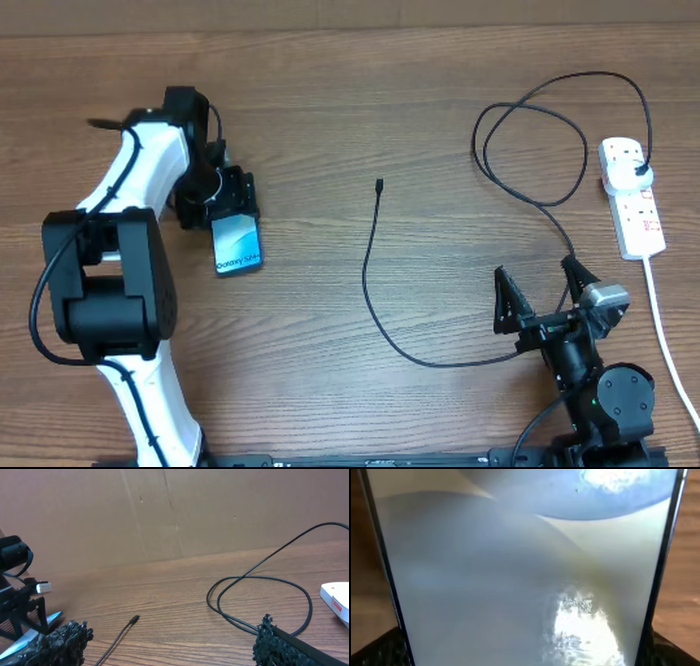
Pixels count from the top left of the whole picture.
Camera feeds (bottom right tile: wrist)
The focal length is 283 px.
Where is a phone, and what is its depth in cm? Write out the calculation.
Position in the image: (524, 560)
Opposite edges: (382, 558), (665, 558)
Apparent size = 665 - 382 = 283 px
Real size ~ 7.5 cm
Depth = focal length * real size / apparent size = 283 * 7.5 / 283 = 7.5 cm
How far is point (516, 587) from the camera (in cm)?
7.9
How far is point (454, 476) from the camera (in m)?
0.066
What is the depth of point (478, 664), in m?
0.092
